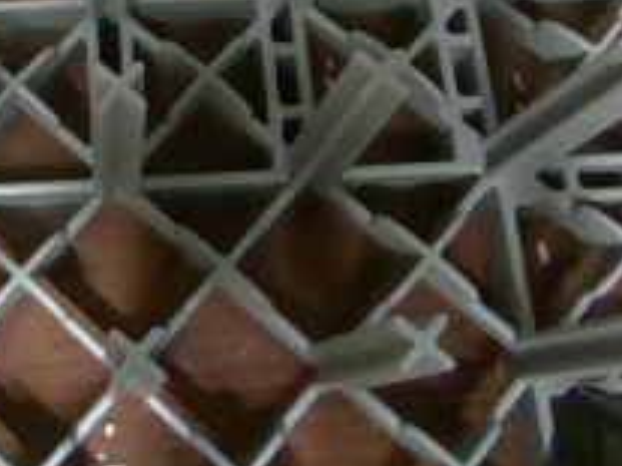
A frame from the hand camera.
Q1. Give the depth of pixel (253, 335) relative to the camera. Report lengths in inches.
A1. 11.0 inches

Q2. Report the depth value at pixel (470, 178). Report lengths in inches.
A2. 11.4 inches

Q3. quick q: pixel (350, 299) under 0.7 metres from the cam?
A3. yes

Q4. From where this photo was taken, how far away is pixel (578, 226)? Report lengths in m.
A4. 0.295 metres

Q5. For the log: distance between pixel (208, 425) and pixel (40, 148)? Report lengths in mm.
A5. 89 millimetres

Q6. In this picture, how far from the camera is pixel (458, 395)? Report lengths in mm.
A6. 289 millimetres

